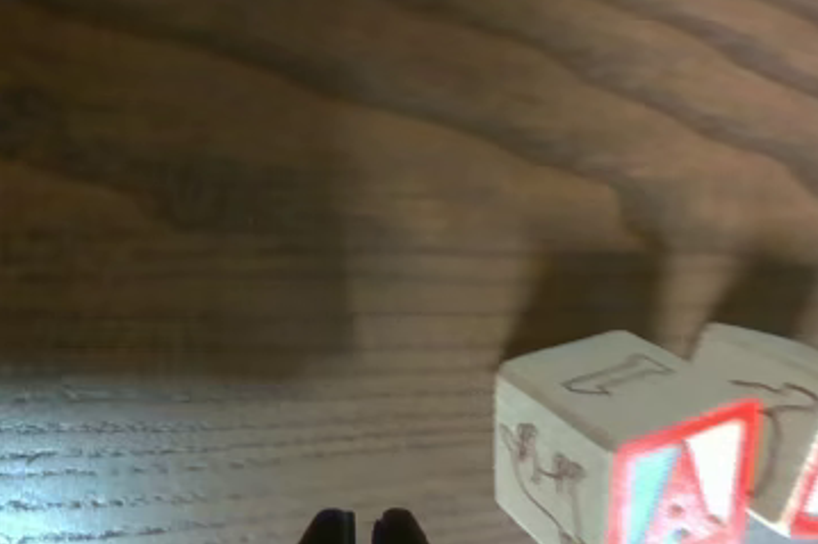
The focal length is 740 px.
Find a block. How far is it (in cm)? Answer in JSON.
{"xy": [623, 433], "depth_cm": 10.8}
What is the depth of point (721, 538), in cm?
12.3
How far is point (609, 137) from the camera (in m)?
0.125
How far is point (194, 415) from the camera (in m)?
0.109
